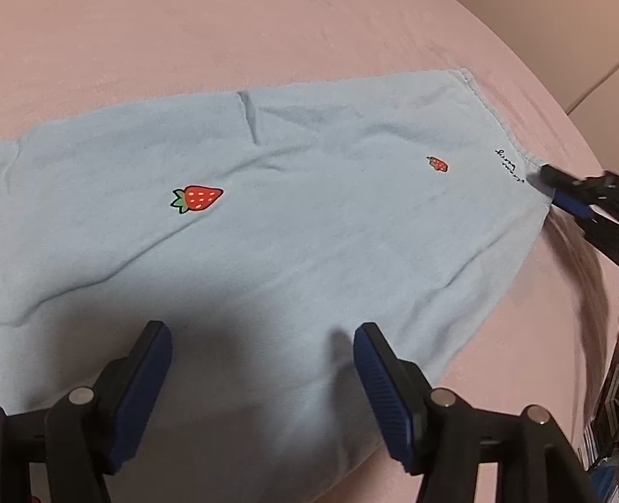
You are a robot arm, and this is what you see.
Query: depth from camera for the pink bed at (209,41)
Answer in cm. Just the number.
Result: 18.5
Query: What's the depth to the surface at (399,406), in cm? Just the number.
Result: 7.9
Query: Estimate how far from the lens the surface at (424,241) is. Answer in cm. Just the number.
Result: 17.1
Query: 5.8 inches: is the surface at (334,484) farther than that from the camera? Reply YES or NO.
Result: NO.
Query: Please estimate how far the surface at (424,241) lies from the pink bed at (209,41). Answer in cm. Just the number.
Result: 17.5
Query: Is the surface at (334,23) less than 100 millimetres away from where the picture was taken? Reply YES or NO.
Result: NO.
